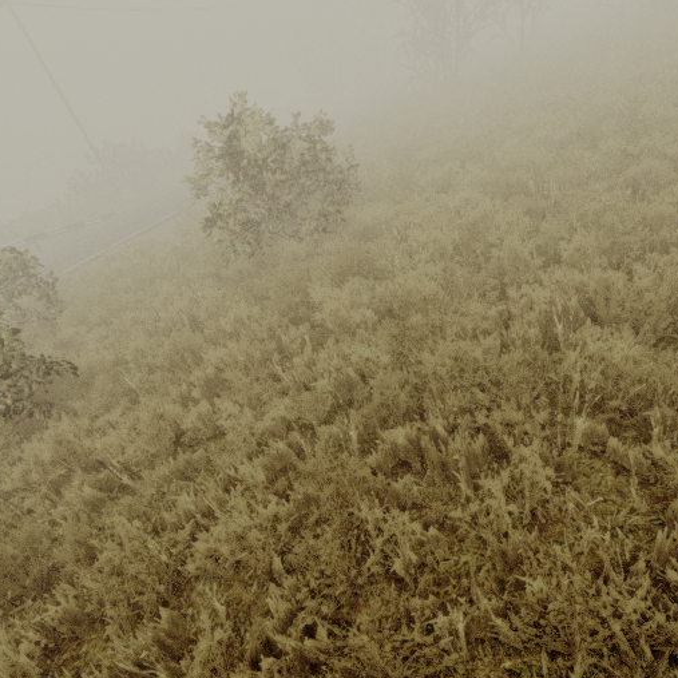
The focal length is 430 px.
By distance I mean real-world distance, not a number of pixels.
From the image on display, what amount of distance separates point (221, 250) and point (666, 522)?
9.23 metres

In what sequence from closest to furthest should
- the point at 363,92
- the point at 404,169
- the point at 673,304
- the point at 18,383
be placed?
the point at 673,304
the point at 18,383
the point at 404,169
the point at 363,92

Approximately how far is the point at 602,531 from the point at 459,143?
9859mm

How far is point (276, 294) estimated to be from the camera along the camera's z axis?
6413mm

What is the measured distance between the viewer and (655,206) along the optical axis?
486cm

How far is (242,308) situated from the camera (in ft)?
19.4

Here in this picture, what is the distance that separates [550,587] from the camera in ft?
7.24

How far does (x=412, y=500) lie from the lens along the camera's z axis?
329cm

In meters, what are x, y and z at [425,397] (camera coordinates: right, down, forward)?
(0.79, 0.53, 3.90)

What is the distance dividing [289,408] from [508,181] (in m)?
6.01

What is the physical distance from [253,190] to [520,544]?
7555 millimetres

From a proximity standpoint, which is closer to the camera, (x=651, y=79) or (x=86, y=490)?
(x=86, y=490)

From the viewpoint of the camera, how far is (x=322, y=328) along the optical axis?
592cm

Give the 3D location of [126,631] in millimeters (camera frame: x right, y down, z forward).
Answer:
(-1411, 1939, 2810)

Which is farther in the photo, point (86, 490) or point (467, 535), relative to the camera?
point (86, 490)

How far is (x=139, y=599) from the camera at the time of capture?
2.93 meters

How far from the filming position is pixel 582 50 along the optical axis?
18883mm

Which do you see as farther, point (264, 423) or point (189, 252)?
point (189, 252)

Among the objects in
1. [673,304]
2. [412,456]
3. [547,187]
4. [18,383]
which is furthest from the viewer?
[547,187]

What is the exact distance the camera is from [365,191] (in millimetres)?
11017

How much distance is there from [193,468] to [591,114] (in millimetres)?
9901

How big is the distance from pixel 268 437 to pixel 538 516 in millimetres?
2294

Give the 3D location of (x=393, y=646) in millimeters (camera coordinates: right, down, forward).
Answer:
(305, 1725, 2403)
